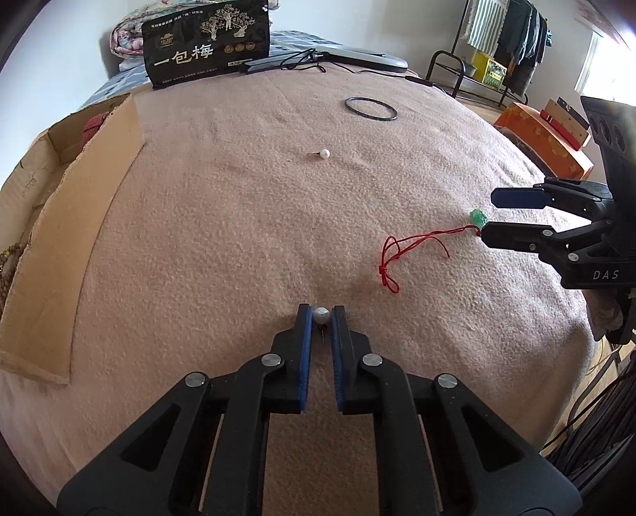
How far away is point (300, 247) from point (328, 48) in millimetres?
565

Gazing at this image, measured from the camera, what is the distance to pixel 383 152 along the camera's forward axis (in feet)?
0.706

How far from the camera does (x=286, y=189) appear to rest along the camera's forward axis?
0.555 ft

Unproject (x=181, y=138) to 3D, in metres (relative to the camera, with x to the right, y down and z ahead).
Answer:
(-0.141, -0.115, 0.203)

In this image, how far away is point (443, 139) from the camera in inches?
10.14

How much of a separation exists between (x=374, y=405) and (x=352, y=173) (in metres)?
0.167

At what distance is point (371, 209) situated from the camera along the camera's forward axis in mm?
168

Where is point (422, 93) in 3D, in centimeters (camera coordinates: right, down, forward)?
(20.3, -30.8, 37.8)

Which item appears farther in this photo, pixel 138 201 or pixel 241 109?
pixel 241 109

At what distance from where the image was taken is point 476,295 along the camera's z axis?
0.453 feet

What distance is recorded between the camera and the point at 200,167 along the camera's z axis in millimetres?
177

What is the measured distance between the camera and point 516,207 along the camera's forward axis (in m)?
0.161

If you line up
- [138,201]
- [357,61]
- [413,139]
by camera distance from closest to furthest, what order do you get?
[138,201] → [413,139] → [357,61]

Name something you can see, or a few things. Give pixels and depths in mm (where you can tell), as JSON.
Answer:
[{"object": "red string", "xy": [383, 270]}, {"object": "green stone", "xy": [478, 216], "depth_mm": 178}, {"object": "pearl earring", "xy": [321, 316], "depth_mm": 116}, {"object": "pink blanket", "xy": [239, 238], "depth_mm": 142}]

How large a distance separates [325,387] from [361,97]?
1.120 feet

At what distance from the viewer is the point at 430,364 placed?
4.39 inches

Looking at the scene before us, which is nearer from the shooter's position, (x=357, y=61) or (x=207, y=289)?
(x=207, y=289)
